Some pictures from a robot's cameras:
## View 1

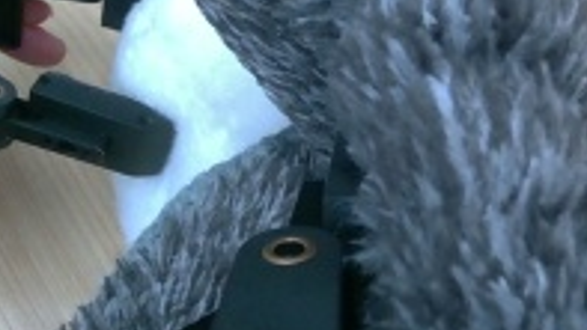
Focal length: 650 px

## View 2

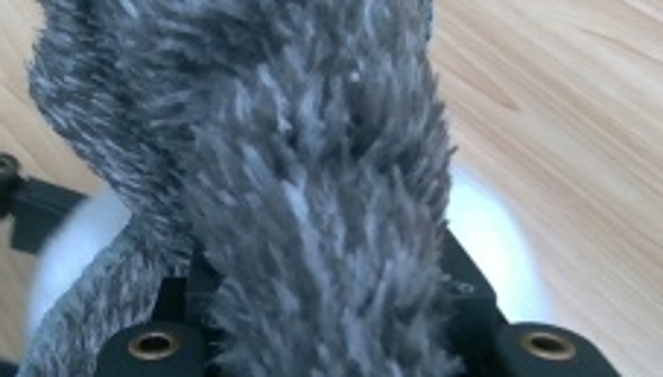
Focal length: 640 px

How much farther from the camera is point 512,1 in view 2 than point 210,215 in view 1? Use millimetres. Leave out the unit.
167
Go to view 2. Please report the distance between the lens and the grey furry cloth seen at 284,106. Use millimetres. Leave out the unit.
75
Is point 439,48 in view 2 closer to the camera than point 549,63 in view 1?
no
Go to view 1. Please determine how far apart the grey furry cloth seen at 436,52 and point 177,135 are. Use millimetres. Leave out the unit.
124
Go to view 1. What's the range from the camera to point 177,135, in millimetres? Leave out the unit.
186
